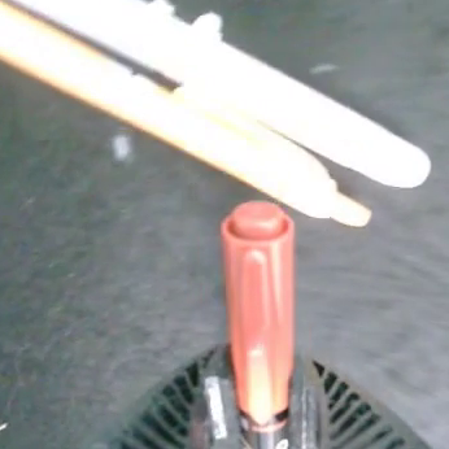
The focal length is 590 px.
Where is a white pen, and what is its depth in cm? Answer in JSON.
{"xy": [142, 31], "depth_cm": 16.9}
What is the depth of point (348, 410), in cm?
11.1
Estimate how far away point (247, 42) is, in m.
0.175
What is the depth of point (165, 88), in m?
0.174
